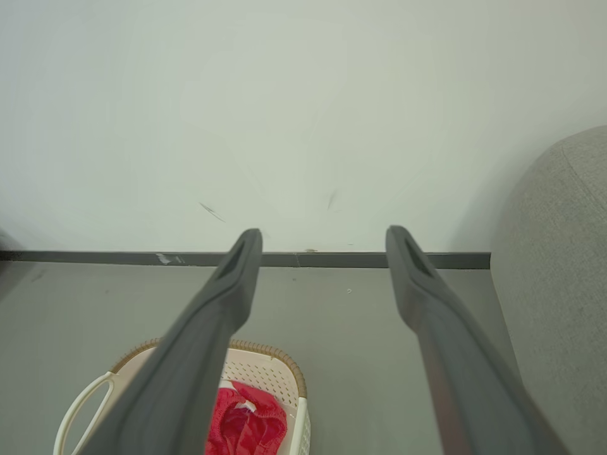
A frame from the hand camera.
Which would the camera see as farther away: the point at (349, 146) or the point at (389, 74)?
Options: the point at (349, 146) | the point at (389, 74)

the point at (349, 146)

Which would the camera see as farther away: the point at (42, 67) or the point at (465, 399)?
Options: the point at (42, 67) | the point at (465, 399)

the point at (42, 67)

Which would the camera see as farther away: the point at (308, 293) or the point at (147, 62)?
Options: the point at (147, 62) | the point at (308, 293)

the point at (308, 293)

Tell me how far into the scene the point at (603, 314) sits, measured from the camera.
Options: 22.2 centimeters | 14.7 centimeters | 9.8 centimeters | 6.5 centimeters

22.2 centimeters

Please compute the straight-line distance between the point at (308, 293) and the point at (389, 74).
Options: 80.7 centimeters | 22.8 centimeters | 12.1 centimeters | 42.8 centimeters

42.8 centimeters

Now find how far the point at (147, 62) is from the point at (465, 399).
Options: 29.9 centimeters | 90.1 centimeters | 17.3 centimeters | 51.9 centimeters

51.9 centimeters

